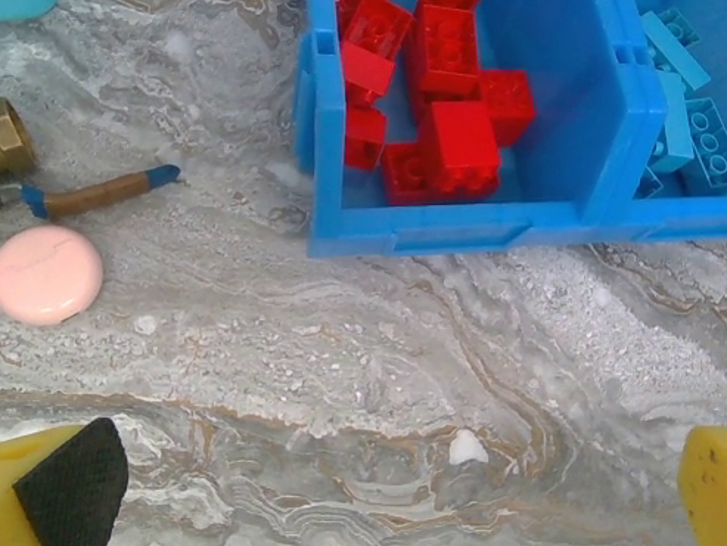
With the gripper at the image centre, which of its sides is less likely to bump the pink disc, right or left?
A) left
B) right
B

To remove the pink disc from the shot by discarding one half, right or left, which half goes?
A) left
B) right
A

